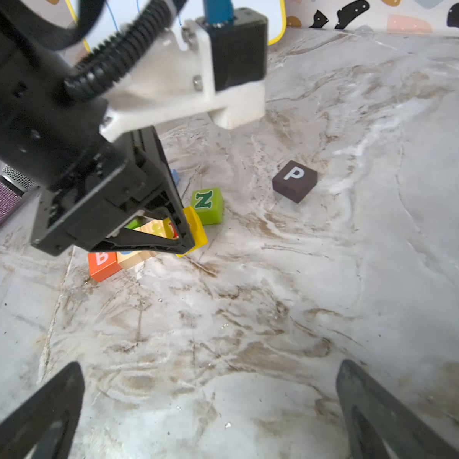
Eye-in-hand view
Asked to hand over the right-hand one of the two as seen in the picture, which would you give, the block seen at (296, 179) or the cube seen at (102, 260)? The block.
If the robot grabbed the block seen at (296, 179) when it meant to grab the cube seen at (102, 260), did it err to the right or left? Right.
